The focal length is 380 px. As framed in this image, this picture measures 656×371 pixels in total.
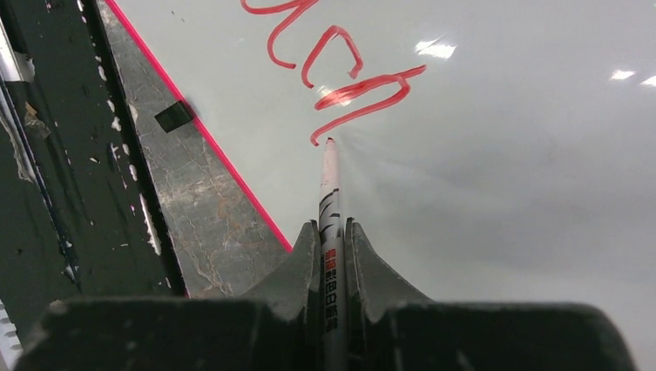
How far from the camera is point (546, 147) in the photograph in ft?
0.477

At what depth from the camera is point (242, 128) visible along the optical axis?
219 mm

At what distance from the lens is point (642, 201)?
13.9 centimetres

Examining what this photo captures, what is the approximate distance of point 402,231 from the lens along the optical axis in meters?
0.202

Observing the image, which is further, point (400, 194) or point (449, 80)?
point (400, 194)

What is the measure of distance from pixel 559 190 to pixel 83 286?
30.6 cm

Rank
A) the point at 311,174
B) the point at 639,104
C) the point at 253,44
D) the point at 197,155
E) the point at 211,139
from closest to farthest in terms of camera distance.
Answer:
the point at 639,104, the point at 253,44, the point at 311,174, the point at 211,139, the point at 197,155

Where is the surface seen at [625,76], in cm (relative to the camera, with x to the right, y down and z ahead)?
(10.0, -3.7, 12.2)

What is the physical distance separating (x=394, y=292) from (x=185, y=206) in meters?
0.225

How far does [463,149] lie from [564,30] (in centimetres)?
5.7

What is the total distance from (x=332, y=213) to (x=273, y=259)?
0.154 meters

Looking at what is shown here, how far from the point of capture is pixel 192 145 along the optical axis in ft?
0.860

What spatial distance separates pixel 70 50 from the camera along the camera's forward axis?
0.243 m

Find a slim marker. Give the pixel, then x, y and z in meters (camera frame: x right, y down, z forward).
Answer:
(331,186), at (0.002, 0.001, 0.156)

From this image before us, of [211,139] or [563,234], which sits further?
[211,139]

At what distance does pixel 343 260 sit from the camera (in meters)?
0.101

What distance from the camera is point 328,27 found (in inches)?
6.43

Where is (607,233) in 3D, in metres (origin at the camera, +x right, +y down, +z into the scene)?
(0.116, 0.020, 0.151)
